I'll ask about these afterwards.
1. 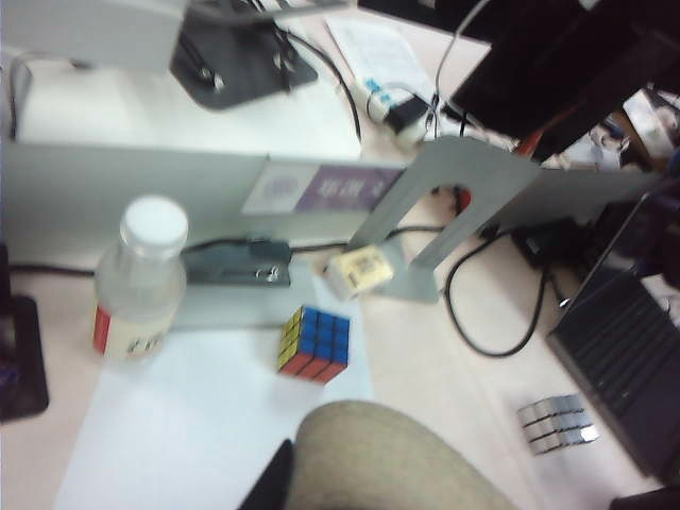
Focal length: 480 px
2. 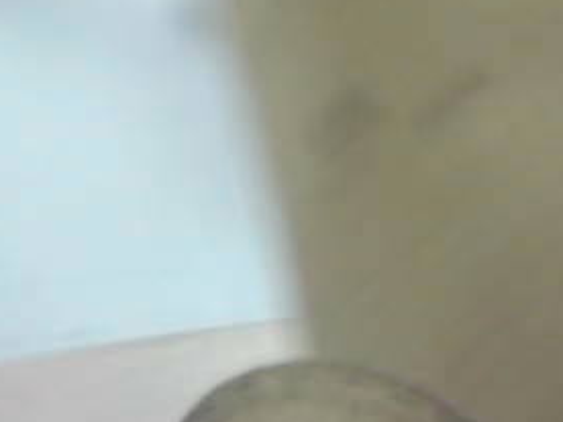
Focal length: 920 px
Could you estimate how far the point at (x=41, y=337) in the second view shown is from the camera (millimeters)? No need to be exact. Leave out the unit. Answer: 382
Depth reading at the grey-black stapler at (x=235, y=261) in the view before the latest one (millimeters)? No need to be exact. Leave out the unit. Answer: 529
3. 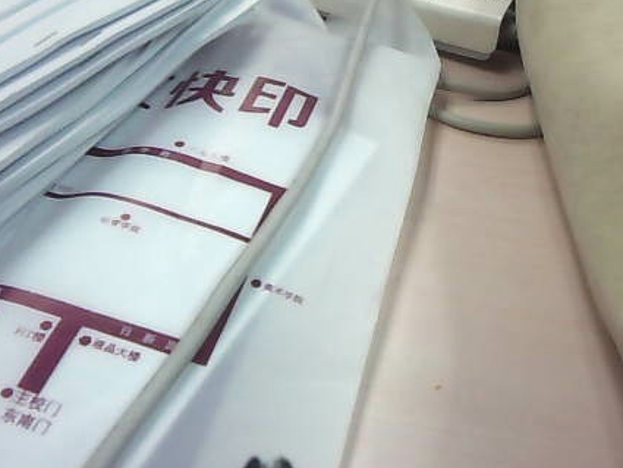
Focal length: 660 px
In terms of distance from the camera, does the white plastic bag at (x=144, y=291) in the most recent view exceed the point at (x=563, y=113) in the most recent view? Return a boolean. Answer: false
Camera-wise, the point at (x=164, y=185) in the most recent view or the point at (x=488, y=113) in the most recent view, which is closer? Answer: point at (x=164, y=185) in the most recent view
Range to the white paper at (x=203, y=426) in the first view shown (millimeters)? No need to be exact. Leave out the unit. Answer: 455
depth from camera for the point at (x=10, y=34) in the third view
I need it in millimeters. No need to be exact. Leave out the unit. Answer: 266
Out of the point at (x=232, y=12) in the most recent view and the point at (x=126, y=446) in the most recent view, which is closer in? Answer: point at (x=126, y=446) in the most recent view
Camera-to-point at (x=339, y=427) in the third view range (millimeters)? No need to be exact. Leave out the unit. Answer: 229
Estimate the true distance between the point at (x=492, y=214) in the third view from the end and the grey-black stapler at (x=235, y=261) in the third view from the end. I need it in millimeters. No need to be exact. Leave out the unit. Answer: 328
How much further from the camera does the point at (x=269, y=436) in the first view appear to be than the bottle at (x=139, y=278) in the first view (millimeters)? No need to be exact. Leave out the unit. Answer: 123
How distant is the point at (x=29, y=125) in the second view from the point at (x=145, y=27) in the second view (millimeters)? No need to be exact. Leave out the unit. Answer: 72
